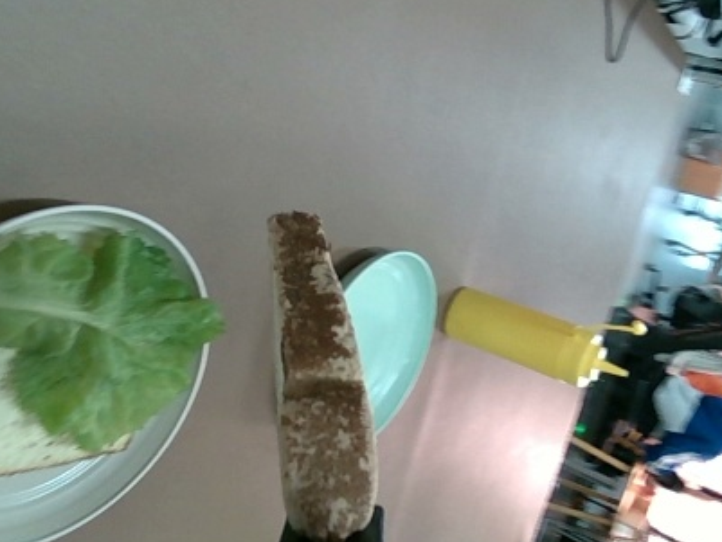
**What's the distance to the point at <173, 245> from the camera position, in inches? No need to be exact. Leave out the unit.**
17

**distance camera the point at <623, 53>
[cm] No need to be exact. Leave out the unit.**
104

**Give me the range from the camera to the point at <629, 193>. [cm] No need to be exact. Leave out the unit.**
133

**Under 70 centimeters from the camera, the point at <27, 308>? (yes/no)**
Yes.

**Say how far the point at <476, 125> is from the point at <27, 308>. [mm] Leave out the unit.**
507

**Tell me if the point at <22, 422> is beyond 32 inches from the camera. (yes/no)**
No.

